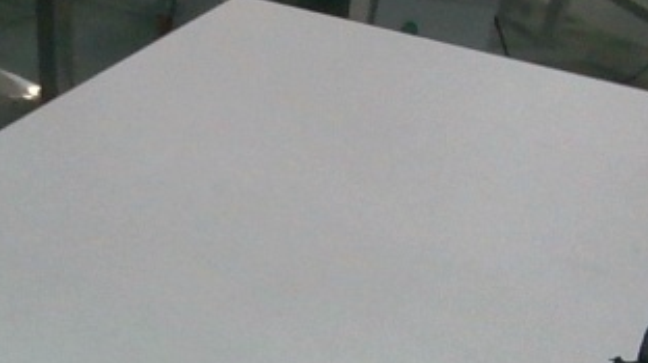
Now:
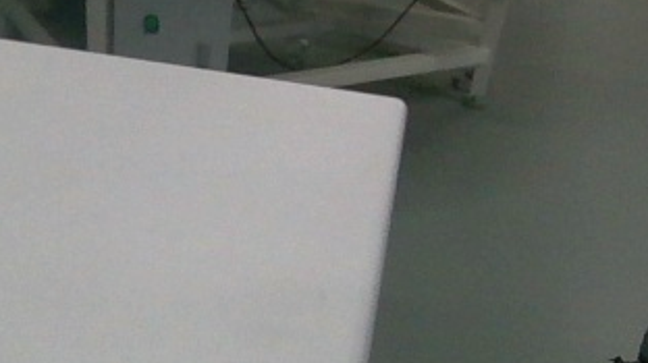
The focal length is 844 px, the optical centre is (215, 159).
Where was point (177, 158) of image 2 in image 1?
[491, 129]
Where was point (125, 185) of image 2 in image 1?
[446, 144]
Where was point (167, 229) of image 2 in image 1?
[487, 182]
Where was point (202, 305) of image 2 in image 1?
[526, 245]
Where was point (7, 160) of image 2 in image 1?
[340, 111]
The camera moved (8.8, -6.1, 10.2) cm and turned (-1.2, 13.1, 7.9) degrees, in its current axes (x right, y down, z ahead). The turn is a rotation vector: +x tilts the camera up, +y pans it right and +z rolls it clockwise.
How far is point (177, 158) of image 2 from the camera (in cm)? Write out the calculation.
In image 1: (491, 129)
Lens distortion: small
With the camera's turn undone = (491, 129) rotated by (1.2, -13.1, -7.9) degrees = (282, 90)
Disparity in x = 282 - 177 = 105 px
Pixels from centre = 282 - 215 = 67 px
Depth = (focal length * move right - pixels from centre * move ahead) / disparity = (844 * 8.8 - 67 * 10.2) / 105 = (7427.2 - 683.4) / 105 = 6743.8 / 105 = 64.2 cm
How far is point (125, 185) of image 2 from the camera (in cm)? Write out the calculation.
In image 1: (446, 144)
Lens distortion: small
With the camera's turn undone = (446, 144) rotated by (1.2, -13.1, -7.9) degrees = (243, 110)
Disparity in x = 243 - 125 = 118 px
Pixels from centre = 243 - 215 = 28 px
Depth = (focal length * move right - pixels from centre * move ahead) / disparity = (844 * 8.8 - 28 * 10.2) / 118 = (7427.2 - 285.6) / 118 = 7141.6 / 118 = 60.5 cm
